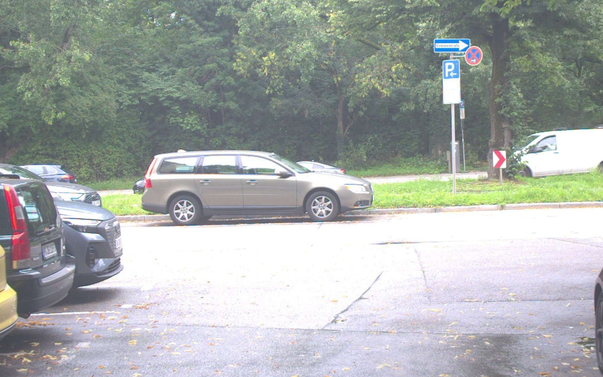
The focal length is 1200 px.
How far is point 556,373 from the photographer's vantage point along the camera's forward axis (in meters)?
8.74

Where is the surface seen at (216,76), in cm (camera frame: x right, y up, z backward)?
(-449, 587, -6313)

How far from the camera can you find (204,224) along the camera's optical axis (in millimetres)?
24683

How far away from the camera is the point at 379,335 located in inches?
413

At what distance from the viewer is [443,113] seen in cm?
6277

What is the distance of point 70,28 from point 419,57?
66.6 ft

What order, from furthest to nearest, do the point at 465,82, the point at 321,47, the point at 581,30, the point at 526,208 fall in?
1. the point at 465,82
2. the point at 321,47
3. the point at 581,30
4. the point at 526,208

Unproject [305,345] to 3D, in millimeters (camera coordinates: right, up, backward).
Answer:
(35, -1335, -10247)

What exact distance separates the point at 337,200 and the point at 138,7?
44435 millimetres

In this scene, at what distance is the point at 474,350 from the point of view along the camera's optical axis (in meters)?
9.74

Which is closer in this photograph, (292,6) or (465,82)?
(292,6)

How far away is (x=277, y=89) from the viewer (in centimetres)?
6287

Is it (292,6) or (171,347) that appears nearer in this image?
(171,347)

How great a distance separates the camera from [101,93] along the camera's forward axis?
59226 millimetres

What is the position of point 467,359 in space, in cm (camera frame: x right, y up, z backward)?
(131, -133, -941)

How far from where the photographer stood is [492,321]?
11298 millimetres

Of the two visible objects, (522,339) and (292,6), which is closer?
(522,339)

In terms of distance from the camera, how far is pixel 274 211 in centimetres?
2420

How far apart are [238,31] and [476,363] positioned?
56244mm

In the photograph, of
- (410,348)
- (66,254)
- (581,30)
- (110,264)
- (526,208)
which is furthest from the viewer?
(581,30)

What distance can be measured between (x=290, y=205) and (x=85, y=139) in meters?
37.7

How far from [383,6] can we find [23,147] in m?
29.6

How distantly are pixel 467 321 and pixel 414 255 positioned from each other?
5640 mm
